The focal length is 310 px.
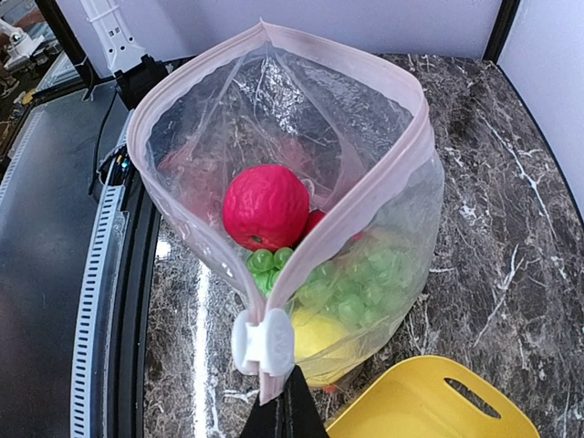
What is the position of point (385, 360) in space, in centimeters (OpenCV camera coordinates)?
(12.1, 16.7, 33.2)

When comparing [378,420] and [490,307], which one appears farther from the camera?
[490,307]

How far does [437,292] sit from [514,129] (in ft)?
1.239

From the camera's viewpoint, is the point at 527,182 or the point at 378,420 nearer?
the point at 378,420

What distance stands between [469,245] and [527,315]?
135 millimetres

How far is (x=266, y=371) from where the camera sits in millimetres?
73

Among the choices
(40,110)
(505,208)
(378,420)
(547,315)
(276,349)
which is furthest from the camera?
(40,110)

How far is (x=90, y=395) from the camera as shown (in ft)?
1.087

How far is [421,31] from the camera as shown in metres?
0.567

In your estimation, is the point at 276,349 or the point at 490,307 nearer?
the point at 276,349

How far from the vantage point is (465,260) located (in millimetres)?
375

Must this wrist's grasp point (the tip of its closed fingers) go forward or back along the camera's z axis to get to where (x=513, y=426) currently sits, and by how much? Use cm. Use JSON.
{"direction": "forward", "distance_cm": 10.5}

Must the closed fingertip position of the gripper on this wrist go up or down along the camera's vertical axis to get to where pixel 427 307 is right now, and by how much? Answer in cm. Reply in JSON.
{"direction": "down", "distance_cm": 5.8}

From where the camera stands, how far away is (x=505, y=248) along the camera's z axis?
37.3 cm

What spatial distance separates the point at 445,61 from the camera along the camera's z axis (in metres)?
0.571

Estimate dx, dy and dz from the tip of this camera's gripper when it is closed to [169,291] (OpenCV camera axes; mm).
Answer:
(-154, 45, 302)

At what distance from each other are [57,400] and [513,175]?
2.644 feet

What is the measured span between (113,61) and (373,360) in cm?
53.6

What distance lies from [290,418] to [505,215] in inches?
18.75

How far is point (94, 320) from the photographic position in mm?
382

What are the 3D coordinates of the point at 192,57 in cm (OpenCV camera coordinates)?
(-21.1, -37.9, 64.2)

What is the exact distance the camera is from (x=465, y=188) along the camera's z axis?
423 millimetres

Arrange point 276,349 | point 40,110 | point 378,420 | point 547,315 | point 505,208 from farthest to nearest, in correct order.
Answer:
point 40,110 > point 505,208 > point 547,315 > point 378,420 > point 276,349

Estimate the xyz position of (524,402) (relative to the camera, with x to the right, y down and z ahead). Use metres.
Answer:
(0.314, 0.239, 0.274)

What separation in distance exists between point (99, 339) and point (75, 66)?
2.079 feet

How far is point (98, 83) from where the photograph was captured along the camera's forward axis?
2.143 feet

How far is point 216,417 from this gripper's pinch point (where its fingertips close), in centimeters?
30.1
